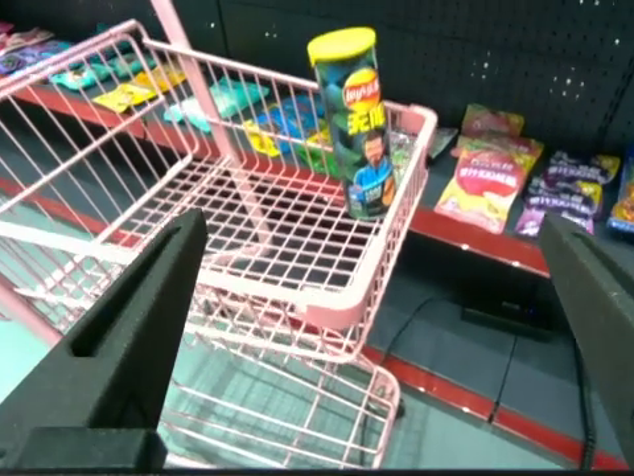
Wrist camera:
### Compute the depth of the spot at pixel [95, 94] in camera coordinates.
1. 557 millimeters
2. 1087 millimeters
2.

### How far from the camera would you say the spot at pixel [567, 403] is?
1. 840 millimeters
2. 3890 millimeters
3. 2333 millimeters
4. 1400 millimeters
1.

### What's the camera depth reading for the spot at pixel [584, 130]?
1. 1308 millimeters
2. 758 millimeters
2.

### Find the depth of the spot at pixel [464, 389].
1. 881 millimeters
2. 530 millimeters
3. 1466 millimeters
1.

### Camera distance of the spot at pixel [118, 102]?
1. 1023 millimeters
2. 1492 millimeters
1.

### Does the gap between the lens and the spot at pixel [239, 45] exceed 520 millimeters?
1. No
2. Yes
2.

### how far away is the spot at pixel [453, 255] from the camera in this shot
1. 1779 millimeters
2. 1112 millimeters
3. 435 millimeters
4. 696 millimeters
2.

